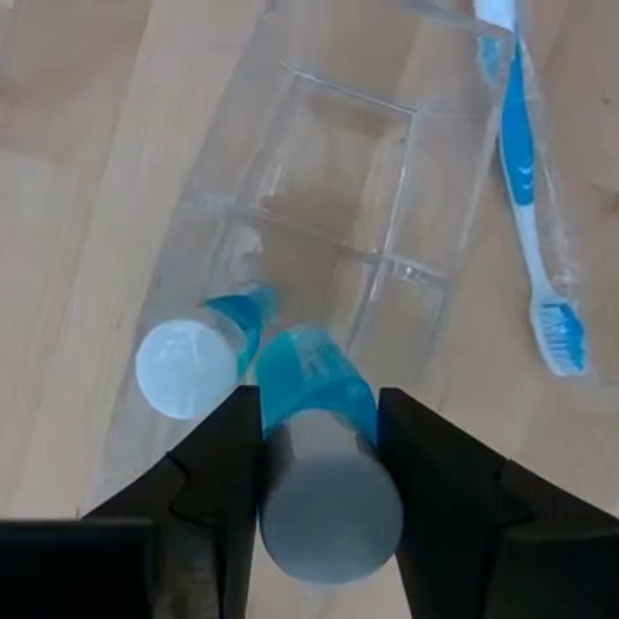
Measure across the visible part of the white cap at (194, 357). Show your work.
True span: about 2.2 cm
Opposite edges: (150, 403), (219, 333)
Span in pixels = sqrt((219 - 150)^2 + (403 - 333)^2) = 98 px
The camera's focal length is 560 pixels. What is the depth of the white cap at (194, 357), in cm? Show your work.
Distance = focal length * true span / span in pixels = 560 * 2.2 / 98 = 12.6 cm
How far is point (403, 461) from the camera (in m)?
0.09
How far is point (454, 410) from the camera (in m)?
0.22
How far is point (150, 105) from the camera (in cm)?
20.3
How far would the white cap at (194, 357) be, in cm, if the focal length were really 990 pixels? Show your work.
Distance = focal length * true span / span in pixels = 990 * 2.2 / 98 = 22.2 cm
